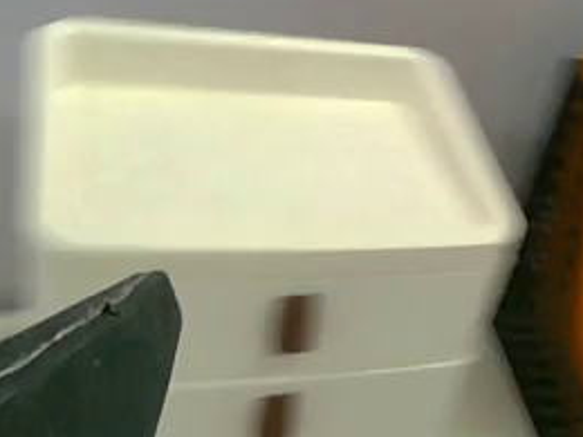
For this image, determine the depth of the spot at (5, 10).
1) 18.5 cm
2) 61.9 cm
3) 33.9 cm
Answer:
2)
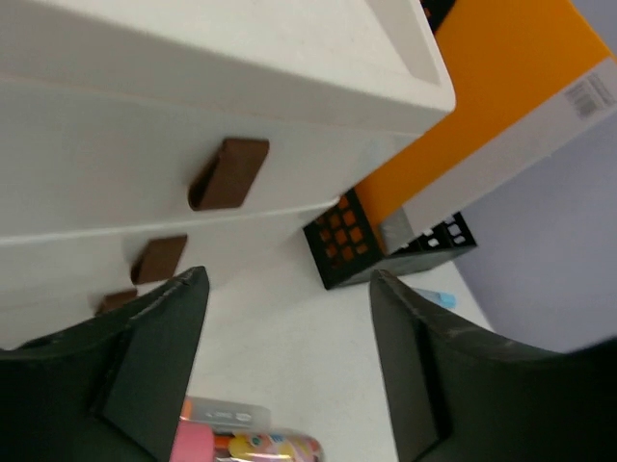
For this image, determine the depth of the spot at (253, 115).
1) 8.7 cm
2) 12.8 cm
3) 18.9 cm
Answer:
2)
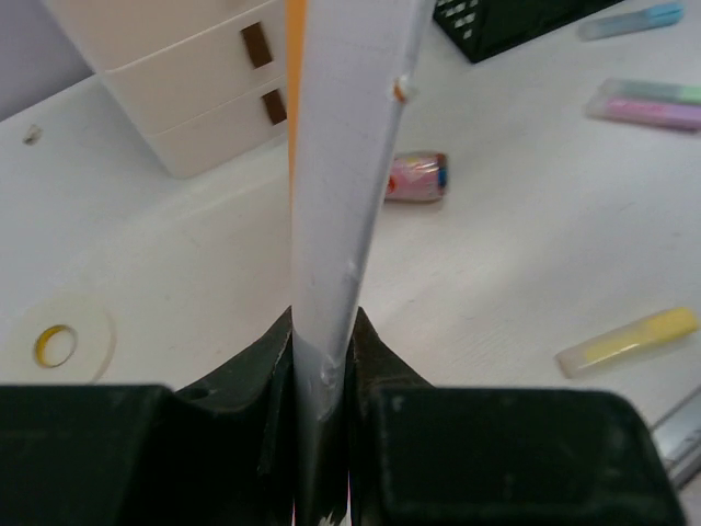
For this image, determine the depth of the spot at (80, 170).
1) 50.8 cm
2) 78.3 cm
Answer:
1)
